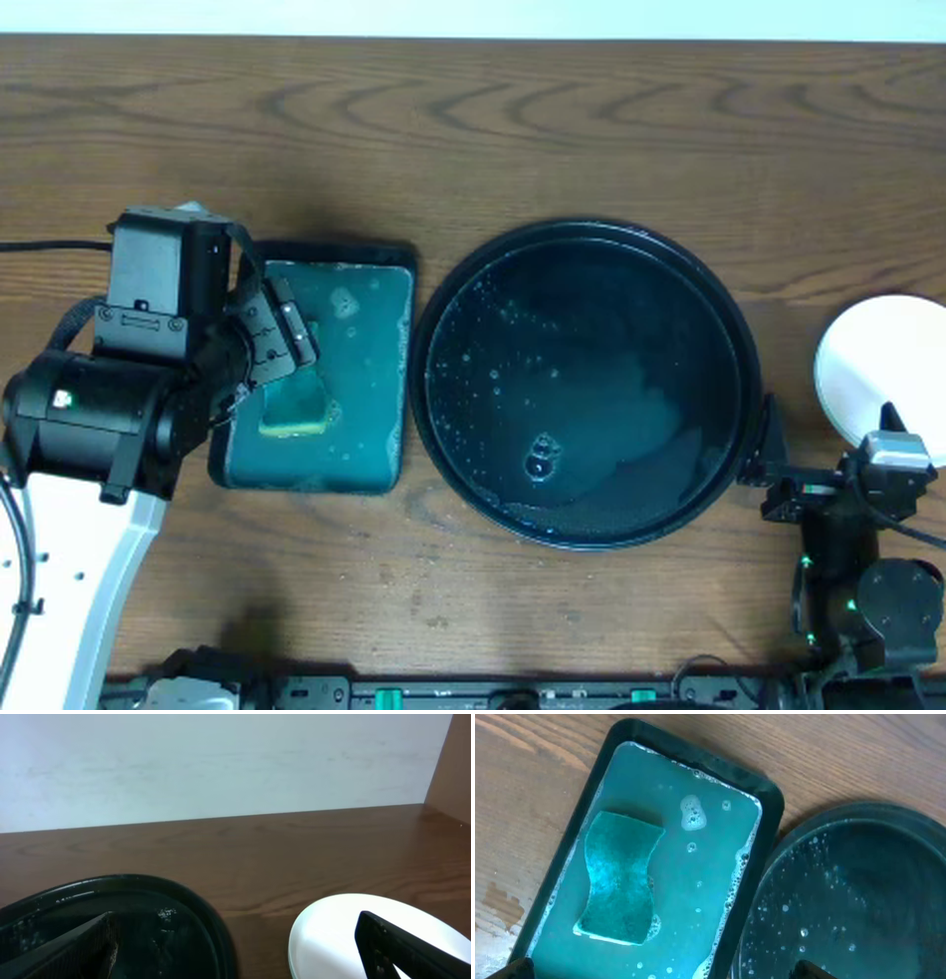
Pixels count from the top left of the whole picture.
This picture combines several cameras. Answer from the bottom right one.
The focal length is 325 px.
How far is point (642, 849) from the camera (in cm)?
31.1
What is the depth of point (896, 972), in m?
0.373
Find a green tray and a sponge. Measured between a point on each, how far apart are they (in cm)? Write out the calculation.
Green tray: at (771, 788), depth ≈ 33.1 cm
Sponge: at (617, 877), depth ≈ 30.3 cm
Gap across the image ≈ 17.9 cm
Depth gap = 33.1 - 30.3 = 2.8 cm
Distance = √(gap across the image² + depth gap²) = √(17.9² + 2.8²) = 18.1 cm
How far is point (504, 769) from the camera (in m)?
0.320
